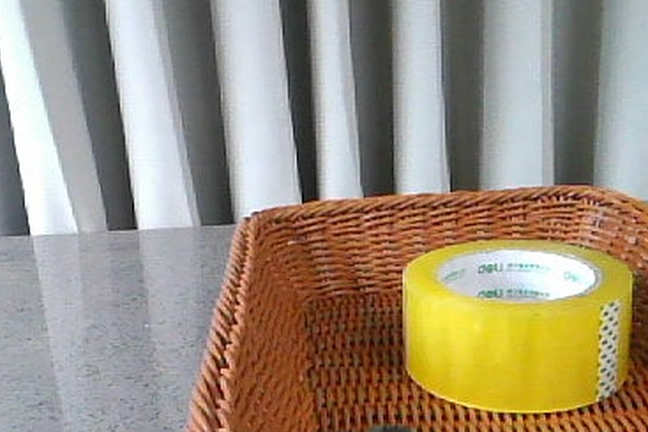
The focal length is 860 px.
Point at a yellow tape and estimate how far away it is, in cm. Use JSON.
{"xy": [518, 323], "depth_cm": 37.9}
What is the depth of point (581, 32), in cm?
76.0
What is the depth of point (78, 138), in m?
0.76
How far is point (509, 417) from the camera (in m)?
0.39
